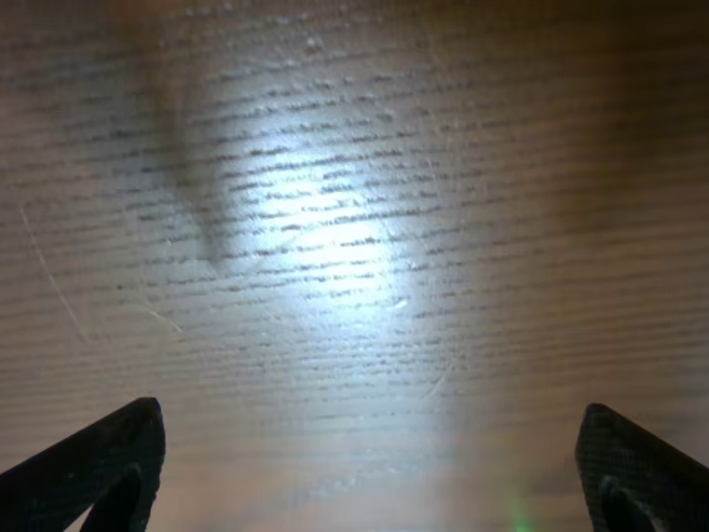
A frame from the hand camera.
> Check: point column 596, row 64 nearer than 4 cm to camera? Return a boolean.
False
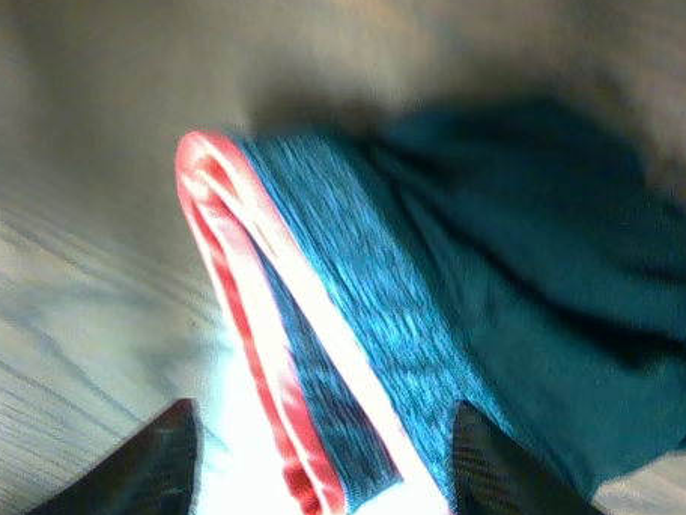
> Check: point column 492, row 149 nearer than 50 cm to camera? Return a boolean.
True
